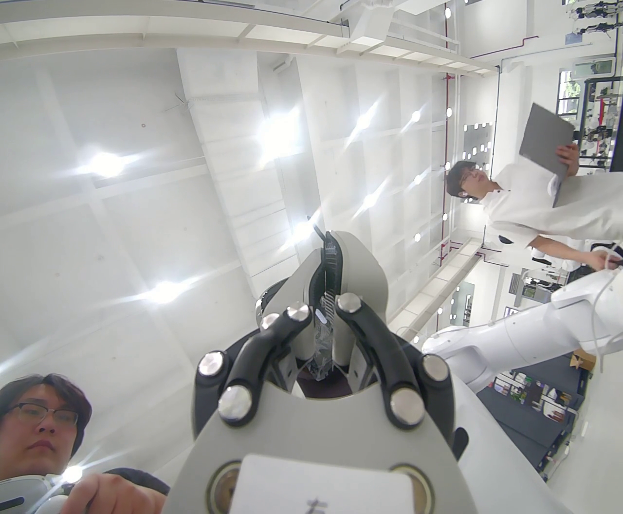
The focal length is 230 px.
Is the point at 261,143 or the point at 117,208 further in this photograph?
the point at 261,143

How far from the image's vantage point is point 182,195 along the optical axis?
13.738 feet

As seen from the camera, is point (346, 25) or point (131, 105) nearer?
point (131, 105)

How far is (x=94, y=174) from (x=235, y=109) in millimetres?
2572

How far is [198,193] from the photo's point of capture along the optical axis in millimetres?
4348

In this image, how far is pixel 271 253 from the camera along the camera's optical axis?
5.136 metres

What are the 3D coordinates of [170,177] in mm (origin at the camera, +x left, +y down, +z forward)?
(2675, -1253, 4031)

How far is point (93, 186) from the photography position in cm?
338.7

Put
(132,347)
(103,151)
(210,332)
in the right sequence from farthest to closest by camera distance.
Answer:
1. (210,332)
2. (132,347)
3. (103,151)

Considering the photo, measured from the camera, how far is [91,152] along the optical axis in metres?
3.326

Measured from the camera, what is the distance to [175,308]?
442.3cm

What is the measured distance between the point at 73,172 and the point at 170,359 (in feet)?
12.212

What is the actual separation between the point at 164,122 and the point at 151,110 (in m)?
0.262

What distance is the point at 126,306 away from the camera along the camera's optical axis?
390.5 cm

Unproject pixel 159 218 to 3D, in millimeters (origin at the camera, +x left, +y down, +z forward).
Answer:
(2879, -526, 4035)

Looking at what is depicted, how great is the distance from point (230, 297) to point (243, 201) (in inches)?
83.41

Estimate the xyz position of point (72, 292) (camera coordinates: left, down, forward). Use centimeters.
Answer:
(400.3, 72.6, 339.7)

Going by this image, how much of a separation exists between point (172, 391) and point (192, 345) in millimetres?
1035

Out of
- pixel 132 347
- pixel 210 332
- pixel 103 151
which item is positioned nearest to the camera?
pixel 103 151

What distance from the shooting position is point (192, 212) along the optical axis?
170.95 inches

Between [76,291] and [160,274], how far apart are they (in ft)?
4.172

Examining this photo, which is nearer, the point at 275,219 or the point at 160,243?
the point at 160,243

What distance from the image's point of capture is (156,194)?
3.953 m
